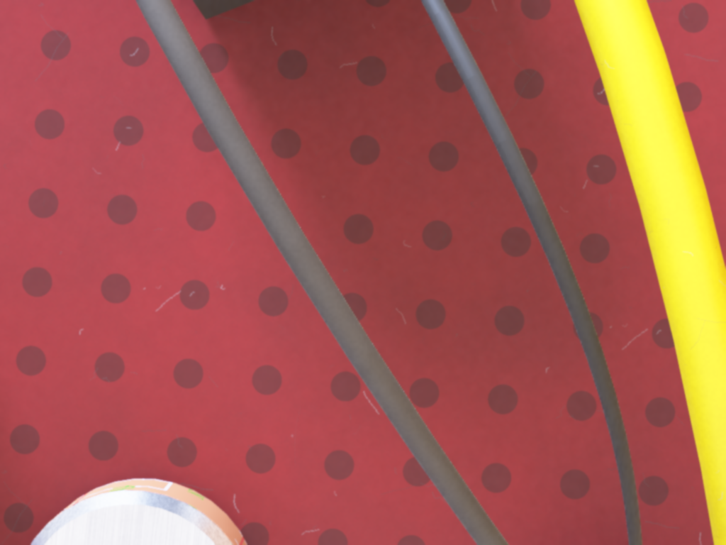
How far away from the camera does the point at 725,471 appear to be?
27.0cm

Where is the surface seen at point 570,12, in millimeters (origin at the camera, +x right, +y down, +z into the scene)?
(77, -96, 538)

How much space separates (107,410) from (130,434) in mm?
12

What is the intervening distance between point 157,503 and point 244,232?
4.11 inches

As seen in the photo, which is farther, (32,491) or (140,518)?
(32,491)

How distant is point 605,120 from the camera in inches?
21.20

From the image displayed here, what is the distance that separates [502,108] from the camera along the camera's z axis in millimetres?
539

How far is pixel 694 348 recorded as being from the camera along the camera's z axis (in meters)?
0.27

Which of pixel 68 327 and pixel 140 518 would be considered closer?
pixel 140 518

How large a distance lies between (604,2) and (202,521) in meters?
0.30

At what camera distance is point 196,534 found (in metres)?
0.51

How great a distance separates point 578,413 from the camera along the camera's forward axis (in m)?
0.54

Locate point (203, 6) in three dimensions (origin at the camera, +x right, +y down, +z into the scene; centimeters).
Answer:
(-5.6, -9.3, 51.2)

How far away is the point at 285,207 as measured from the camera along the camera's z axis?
0.829 ft

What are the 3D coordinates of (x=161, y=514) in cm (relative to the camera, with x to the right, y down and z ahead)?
(-7.0, 8.4, 50.6)

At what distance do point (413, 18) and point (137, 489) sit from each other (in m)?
0.20

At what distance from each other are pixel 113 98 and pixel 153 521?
0.510 feet

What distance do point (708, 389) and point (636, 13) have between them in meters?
0.07

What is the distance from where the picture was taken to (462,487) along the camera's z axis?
28.7 centimetres

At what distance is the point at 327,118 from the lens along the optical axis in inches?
21.21
